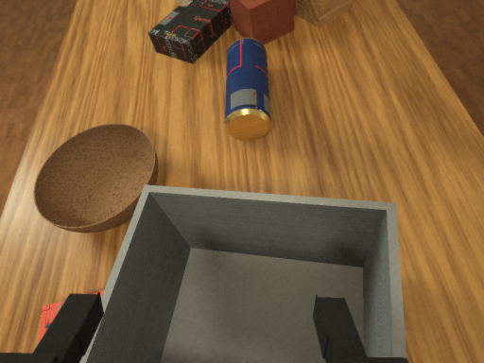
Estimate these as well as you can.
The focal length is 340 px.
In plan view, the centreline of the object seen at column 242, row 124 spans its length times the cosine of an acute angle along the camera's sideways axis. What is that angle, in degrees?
90°
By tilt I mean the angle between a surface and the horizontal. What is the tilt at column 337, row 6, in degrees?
90°
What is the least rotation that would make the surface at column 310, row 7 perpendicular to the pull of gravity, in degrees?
90°
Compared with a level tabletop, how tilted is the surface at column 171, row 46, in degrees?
90°
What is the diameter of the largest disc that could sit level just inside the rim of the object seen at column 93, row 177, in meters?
0.131 metres
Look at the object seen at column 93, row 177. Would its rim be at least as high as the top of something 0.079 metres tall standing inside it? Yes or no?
no
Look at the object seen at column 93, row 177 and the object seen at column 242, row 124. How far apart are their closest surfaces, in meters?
0.082 metres
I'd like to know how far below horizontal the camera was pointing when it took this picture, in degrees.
56°
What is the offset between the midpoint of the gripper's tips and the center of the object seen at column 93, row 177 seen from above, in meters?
0.239 metres
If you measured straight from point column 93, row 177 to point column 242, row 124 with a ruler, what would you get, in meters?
0.192 metres
